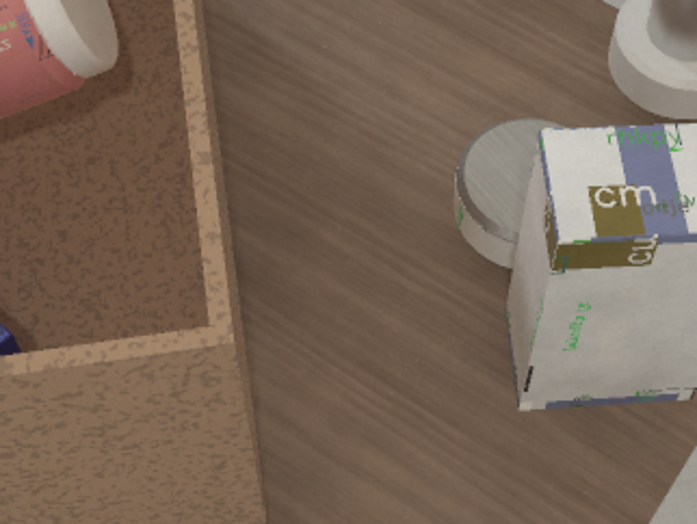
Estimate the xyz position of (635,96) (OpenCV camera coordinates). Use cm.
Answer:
(17.0, -9.8, 75.4)

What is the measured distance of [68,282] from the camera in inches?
27.48

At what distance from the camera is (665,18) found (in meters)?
0.719

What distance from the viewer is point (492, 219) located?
2.225 ft

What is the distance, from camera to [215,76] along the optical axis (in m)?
0.775

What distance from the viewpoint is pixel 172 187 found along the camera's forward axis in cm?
73.0

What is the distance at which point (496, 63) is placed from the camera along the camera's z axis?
78.0cm

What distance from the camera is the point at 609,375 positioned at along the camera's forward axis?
0.630m

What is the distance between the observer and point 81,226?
71.7 centimetres

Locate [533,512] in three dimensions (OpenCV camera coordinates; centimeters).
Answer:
(9.0, 12.2, 63.0)

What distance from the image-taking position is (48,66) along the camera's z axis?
591 millimetres
